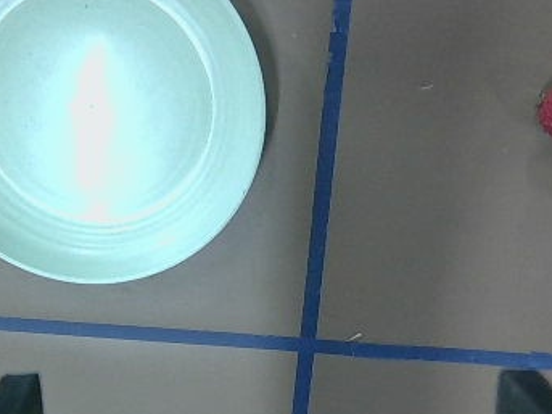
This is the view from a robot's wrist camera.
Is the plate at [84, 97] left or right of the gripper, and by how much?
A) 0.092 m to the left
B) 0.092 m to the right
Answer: A)
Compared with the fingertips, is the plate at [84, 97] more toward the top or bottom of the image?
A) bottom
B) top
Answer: B)
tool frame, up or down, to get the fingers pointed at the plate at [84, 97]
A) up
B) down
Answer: A)
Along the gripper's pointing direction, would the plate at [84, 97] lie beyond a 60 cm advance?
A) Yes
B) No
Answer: B)
